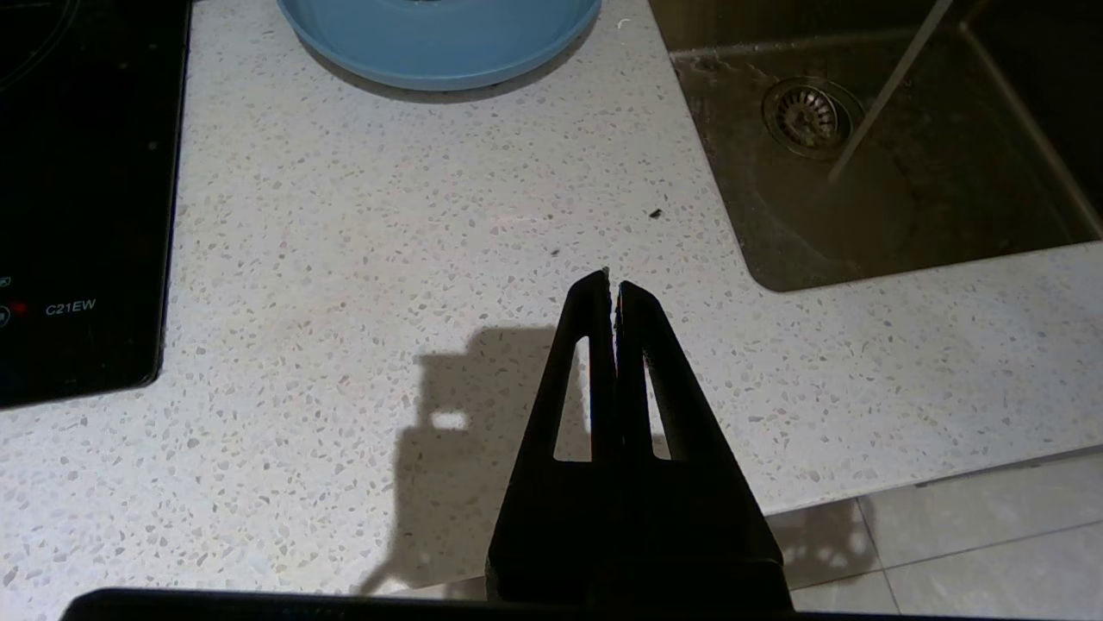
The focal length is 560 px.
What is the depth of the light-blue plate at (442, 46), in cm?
29.4
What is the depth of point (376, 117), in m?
0.298
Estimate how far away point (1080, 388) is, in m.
0.260
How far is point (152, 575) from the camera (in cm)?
20.9
